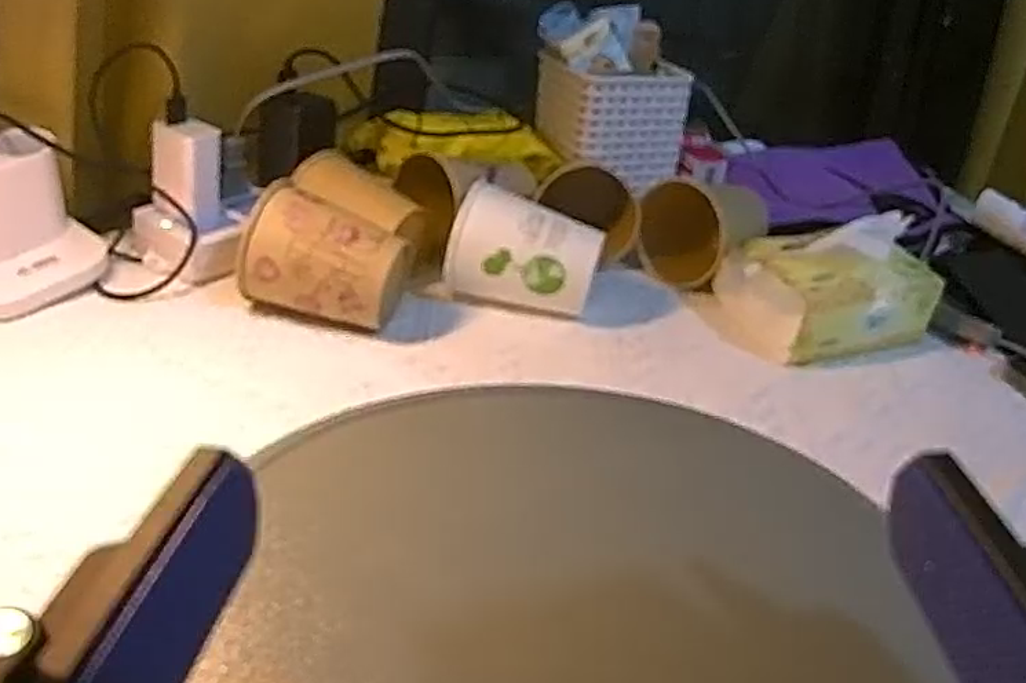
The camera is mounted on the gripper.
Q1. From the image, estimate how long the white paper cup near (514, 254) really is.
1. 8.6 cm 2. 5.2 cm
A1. 1.

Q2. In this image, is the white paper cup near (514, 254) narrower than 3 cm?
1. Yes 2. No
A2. 2.

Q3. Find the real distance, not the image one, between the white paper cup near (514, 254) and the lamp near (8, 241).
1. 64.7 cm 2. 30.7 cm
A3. 2.

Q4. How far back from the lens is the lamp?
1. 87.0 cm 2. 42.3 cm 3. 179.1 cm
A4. 2.

